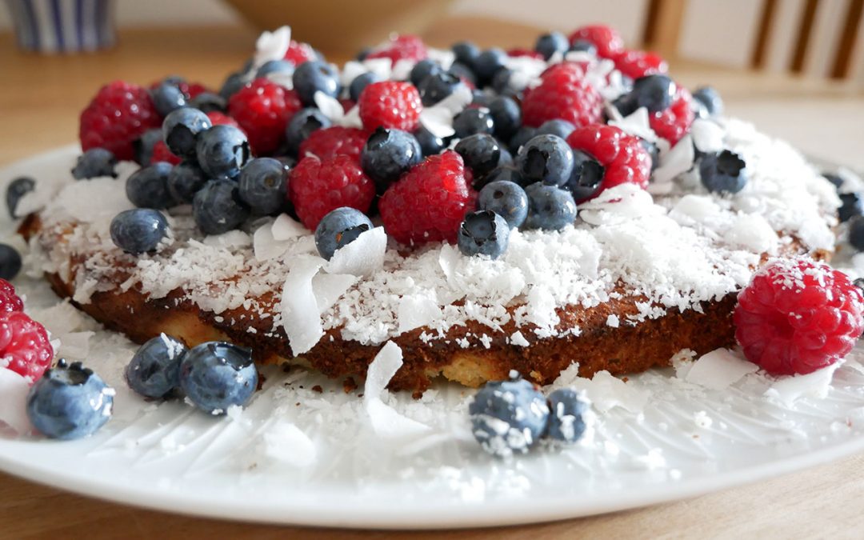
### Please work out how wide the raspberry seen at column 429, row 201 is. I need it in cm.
About 2.0 cm.

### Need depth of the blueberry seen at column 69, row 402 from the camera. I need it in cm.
About 21.9 cm.

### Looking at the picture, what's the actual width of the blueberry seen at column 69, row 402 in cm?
About 1.5 cm.

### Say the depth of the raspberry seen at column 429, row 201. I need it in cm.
About 25.5 cm.

